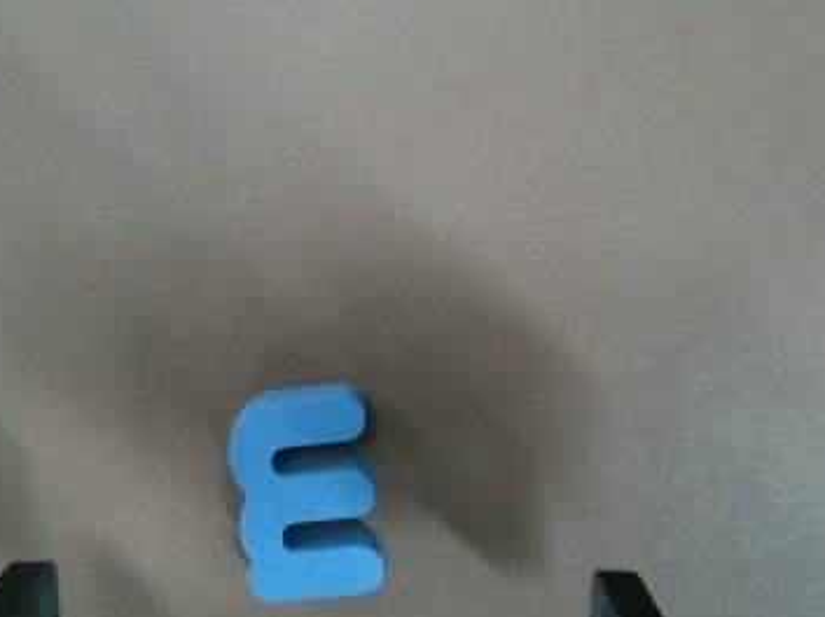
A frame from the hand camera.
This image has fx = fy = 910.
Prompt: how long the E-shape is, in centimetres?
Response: 3.7 cm end to end.

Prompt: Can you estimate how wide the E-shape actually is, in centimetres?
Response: Around 2.2 cm across.

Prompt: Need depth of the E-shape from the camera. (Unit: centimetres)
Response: Somewhere near 16.0 cm.

